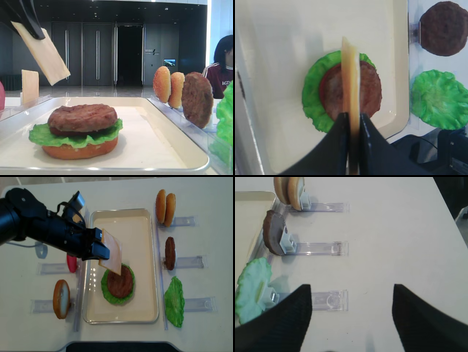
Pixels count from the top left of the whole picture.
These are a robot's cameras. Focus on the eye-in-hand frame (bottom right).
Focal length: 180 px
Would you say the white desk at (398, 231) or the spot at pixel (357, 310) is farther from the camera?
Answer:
the white desk at (398, 231)
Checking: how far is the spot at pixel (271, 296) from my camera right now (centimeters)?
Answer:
27.7cm
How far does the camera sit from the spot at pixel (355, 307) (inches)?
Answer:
12.0in
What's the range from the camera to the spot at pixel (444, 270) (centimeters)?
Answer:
35.9cm
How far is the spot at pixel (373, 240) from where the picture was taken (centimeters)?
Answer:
40.1cm
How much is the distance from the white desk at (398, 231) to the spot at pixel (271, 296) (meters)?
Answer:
0.302m
